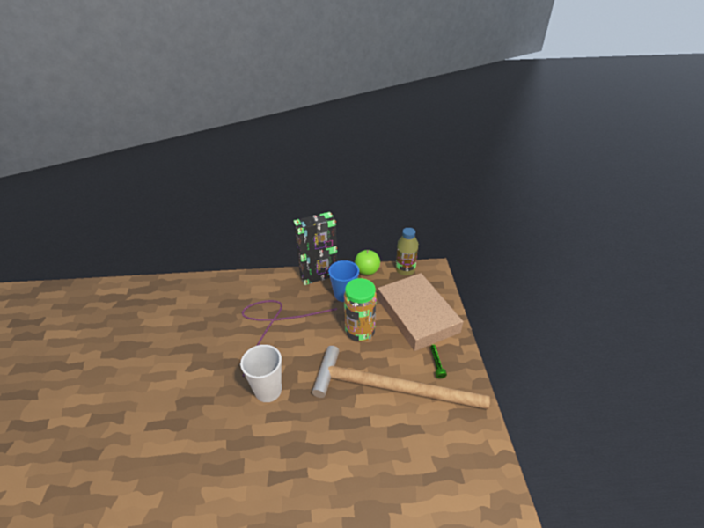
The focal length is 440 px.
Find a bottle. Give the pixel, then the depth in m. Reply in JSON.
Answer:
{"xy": [407, 253], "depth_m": 1.088}

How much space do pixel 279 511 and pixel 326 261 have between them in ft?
1.83

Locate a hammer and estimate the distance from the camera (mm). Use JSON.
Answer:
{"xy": [390, 384], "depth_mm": 871}

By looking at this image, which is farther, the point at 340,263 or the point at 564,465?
the point at 564,465

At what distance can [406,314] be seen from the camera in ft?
3.23

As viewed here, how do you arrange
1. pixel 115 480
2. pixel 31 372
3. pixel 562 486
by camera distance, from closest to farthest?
pixel 115 480
pixel 31 372
pixel 562 486

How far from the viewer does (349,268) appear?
1.07 metres

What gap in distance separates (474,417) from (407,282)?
0.35 meters

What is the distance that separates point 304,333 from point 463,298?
55.62 inches

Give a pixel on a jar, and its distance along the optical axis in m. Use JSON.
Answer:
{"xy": [360, 310], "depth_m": 0.903}

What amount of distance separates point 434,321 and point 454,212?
1952 millimetres

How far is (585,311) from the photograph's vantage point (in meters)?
2.17

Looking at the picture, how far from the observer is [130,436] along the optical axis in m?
0.82

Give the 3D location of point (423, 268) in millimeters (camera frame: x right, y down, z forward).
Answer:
(188, 13, 1156)

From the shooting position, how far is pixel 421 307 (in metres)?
1.00

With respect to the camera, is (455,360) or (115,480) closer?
(115,480)

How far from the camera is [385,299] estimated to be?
1023mm

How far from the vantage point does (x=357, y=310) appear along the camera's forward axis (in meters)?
0.90

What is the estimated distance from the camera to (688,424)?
5.652ft

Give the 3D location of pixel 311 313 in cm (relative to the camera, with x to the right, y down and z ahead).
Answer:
(-9.4, 11.7, 103.6)
